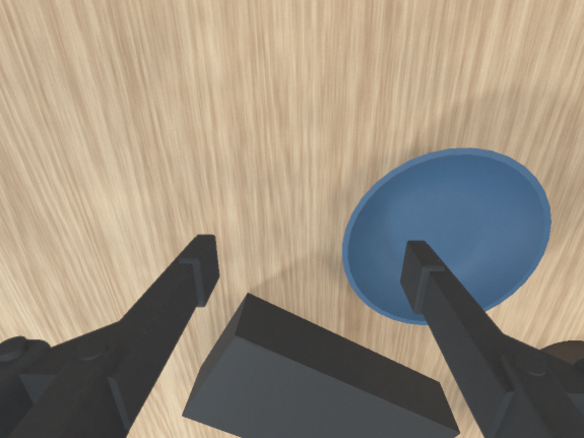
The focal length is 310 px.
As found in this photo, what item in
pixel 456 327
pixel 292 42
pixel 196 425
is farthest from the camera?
pixel 196 425

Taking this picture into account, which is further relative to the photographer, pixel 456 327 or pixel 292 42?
pixel 292 42

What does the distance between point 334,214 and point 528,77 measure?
110 millimetres

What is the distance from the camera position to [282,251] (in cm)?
18.4

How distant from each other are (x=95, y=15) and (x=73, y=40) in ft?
0.052

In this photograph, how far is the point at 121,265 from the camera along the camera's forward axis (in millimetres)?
195

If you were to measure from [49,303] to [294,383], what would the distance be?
6.81 inches

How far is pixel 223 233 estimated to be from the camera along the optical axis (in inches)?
7.12

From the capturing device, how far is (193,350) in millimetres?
223

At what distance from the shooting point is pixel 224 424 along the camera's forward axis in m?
0.197

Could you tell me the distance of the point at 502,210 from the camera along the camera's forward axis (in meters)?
0.155

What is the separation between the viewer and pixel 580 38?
0.129m

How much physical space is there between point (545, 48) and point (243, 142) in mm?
144

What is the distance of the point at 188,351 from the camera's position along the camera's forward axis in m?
0.224

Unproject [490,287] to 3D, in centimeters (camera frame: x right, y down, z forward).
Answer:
(11.2, 3.8, 16.7)

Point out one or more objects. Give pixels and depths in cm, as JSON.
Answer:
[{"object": "box", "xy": [317, 394], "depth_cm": 18.0}, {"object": "bowl", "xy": [459, 222], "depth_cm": 16.4}]

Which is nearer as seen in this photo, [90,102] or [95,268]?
[90,102]

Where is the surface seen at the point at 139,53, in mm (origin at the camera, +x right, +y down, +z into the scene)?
(-69, -76, 144)
